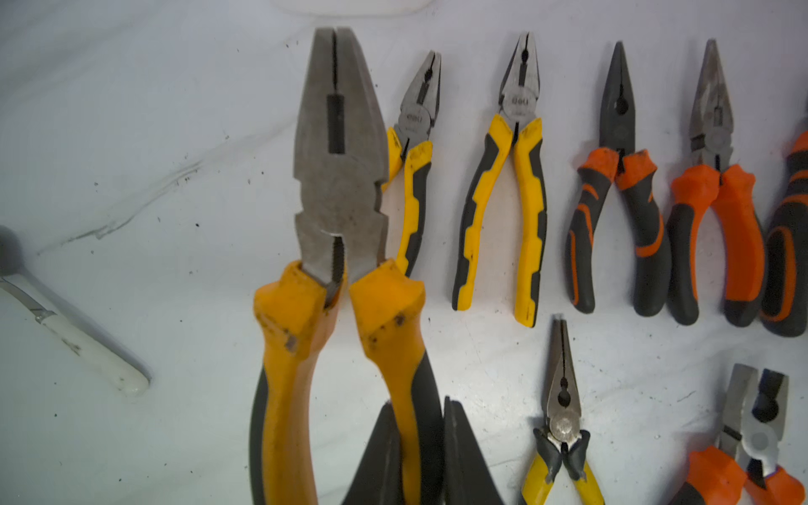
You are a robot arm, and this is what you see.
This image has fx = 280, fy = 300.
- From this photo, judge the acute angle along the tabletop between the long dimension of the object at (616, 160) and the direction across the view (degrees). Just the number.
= 86
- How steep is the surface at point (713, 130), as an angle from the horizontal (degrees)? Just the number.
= 2
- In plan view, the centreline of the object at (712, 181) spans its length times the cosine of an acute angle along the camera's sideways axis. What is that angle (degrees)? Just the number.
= 88
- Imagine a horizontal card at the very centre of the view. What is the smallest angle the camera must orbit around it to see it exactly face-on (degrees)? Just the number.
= 6
